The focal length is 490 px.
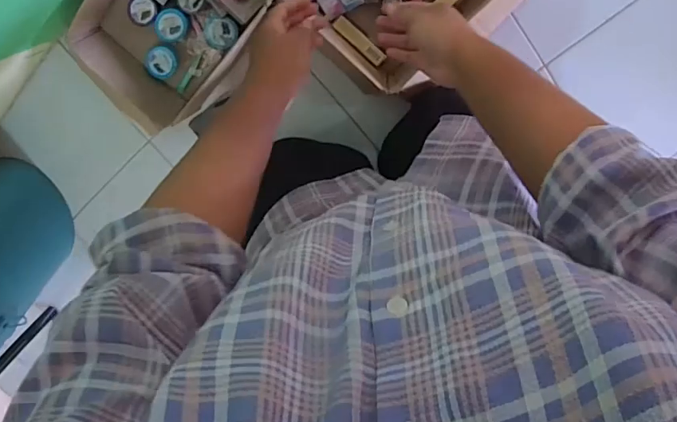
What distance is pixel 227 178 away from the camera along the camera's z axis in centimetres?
42.0

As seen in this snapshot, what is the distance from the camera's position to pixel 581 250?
0.311 meters

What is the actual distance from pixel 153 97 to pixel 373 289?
605mm

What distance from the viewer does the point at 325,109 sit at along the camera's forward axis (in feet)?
2.454

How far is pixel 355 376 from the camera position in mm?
231

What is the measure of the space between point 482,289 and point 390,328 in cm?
5.3

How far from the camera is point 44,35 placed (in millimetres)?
621

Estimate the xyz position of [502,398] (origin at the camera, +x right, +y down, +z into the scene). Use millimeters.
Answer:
(71, 82, 194)

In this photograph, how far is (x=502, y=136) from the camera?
16.52 inches

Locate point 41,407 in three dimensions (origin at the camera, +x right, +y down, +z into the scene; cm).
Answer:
(-16.1, 11.0, 21.7)

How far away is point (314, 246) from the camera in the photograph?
0.325 metres

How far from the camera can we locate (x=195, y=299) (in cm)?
31.5

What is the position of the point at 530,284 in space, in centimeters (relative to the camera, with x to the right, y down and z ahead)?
(9.2, 3.6, 22.2)

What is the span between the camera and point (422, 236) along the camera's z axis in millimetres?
302
